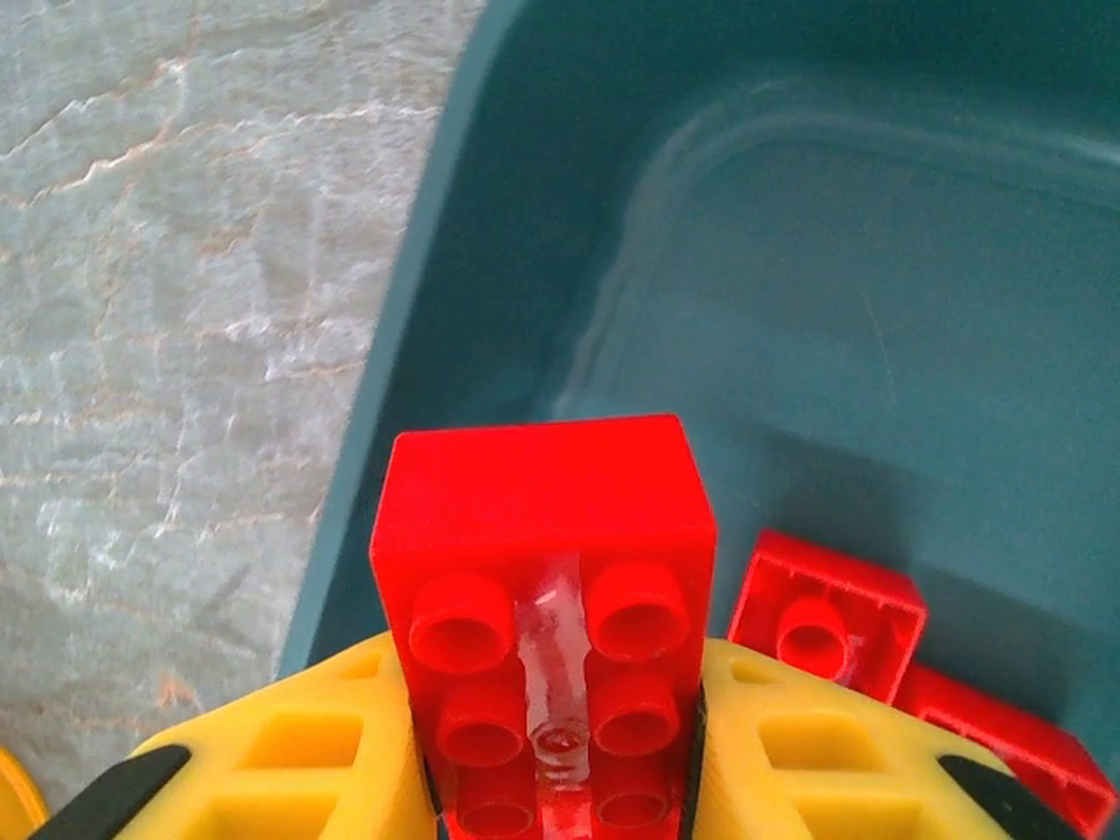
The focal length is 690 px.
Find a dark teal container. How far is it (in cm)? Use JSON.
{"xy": [814, 228], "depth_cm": 14.5}
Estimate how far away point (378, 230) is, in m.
0.18
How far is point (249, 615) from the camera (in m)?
0.21
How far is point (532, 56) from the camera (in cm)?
10.6
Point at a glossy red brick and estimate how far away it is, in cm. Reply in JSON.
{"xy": [1047, 760], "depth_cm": 11.8}
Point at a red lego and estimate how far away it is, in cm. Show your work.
Location: (543, 555)
Edge pixels: (391, 628), (704, 628)
Apparent size = 704 - 391 = 313 px
True size ≈ 3.2 cm
Depth = focal length * true size / apparent size = 690 * 3.2 / 313 = 7.1 cm
